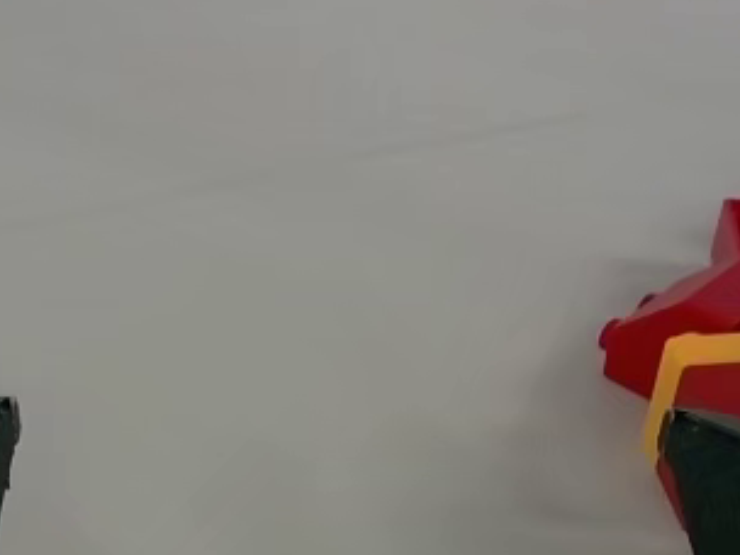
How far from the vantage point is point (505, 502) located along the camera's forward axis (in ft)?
0.649

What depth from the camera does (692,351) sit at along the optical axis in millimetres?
200

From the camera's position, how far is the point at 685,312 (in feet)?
0.717

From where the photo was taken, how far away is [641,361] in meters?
0.227

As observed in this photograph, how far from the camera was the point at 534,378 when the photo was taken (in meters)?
0.232

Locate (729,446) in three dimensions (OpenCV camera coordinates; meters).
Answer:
(0.034, 0.016, 0.092)

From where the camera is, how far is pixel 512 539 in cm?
18.9

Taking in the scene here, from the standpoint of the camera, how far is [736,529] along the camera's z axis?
0.089 meters

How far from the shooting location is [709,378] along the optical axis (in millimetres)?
195

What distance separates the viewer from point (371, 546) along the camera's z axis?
0.606 feet
